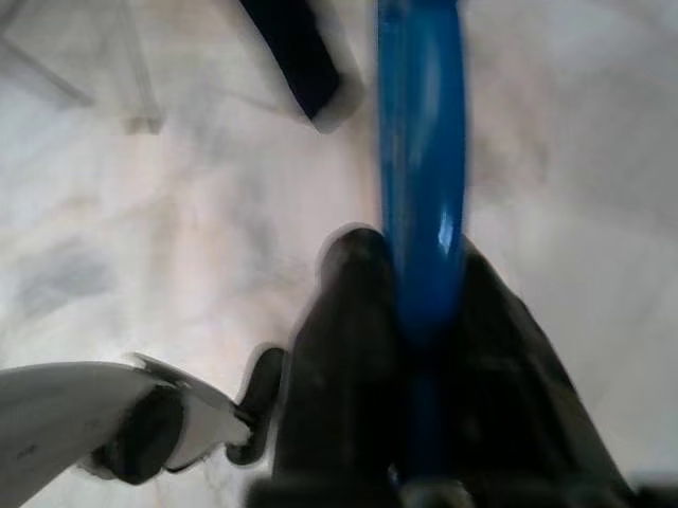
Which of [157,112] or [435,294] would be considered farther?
[157,112]

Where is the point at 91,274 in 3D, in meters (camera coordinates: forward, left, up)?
(0.842, 0.485, -0.048)

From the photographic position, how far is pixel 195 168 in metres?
0.856

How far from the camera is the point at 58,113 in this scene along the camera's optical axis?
0.995m

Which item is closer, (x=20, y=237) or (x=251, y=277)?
(x=251, y=277)

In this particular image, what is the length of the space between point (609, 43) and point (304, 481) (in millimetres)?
1052

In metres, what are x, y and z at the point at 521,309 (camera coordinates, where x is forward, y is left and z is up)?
(0.067, -0.028, -0.009)

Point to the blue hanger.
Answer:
(420, 159)

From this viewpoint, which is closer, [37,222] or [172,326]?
[172,326]

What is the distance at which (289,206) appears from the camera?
778 mm

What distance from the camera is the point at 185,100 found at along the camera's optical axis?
2.986 feet

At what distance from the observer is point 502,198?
70.0 cm

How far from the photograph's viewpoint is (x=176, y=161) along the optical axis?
87.1 centimetres

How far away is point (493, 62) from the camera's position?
0.833 meters

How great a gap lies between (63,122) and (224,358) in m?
0.696

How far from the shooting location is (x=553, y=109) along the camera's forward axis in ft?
2.613

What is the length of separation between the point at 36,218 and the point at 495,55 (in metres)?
1.005

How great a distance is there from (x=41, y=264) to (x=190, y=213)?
34.2 centimetres
